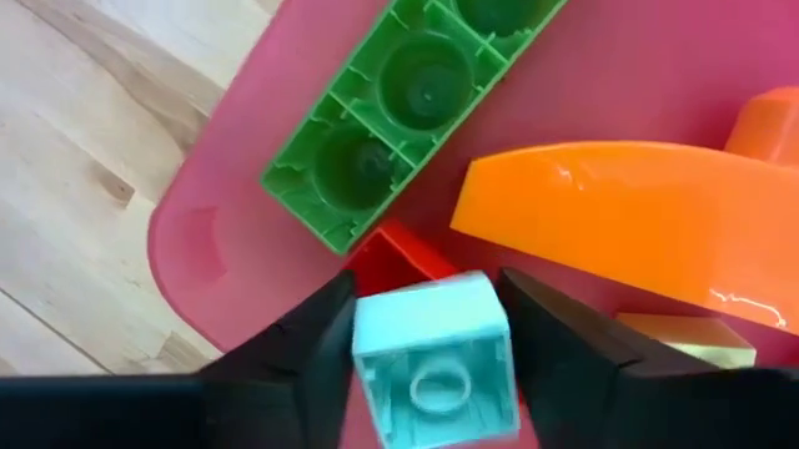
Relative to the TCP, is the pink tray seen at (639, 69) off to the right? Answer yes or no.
Yes
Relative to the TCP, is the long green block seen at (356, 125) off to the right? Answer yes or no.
No
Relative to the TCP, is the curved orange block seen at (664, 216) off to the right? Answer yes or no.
Yes
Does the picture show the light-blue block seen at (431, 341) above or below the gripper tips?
Below
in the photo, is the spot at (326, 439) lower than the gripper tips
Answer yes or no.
Yes
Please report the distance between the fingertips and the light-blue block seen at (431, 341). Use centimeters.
2.9
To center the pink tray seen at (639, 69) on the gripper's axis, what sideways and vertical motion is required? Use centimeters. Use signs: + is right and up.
(6.3, 5.7)
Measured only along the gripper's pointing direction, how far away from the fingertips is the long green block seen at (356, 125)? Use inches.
0.9
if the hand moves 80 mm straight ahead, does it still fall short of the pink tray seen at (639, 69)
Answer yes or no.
No
